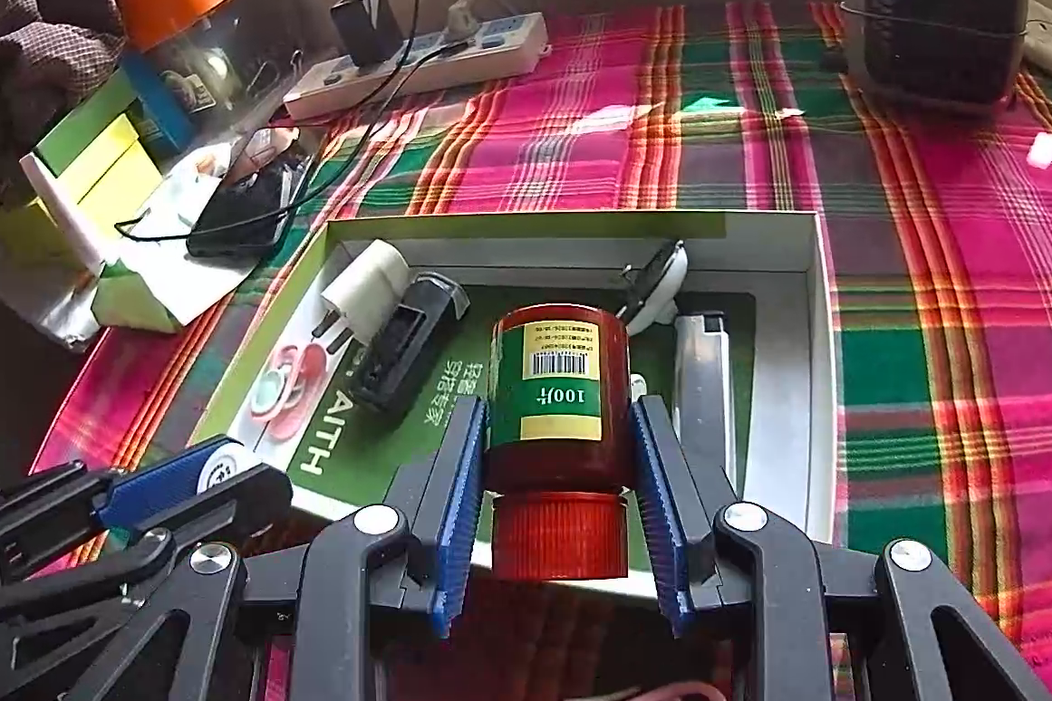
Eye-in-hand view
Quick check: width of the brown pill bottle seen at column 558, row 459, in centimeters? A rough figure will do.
3 centimeters
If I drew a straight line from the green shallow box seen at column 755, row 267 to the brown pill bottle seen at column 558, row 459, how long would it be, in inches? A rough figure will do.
6 inches
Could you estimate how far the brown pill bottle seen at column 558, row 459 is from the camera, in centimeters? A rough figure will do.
10 centimeters
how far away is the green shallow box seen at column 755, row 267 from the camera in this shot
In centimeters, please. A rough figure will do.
23 centimeters
